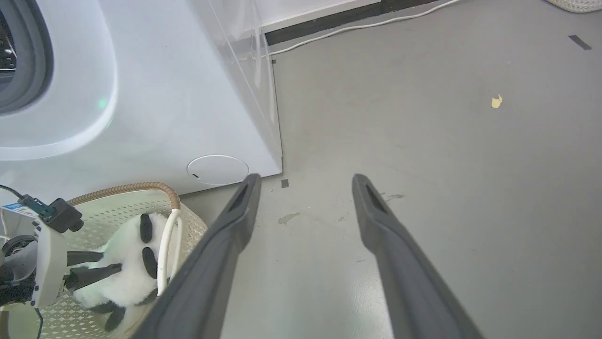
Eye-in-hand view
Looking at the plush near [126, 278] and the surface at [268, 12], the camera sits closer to the plush near [126, 278].
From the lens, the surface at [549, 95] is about 21.1 in away.
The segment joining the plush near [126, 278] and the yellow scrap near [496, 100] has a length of 35.0 in.
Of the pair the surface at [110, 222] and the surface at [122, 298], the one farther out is the surface at [110, 222].
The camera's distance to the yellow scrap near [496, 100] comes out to 21.9 in.
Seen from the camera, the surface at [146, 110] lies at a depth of 13.5 in.
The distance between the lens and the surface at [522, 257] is 15.6 in.
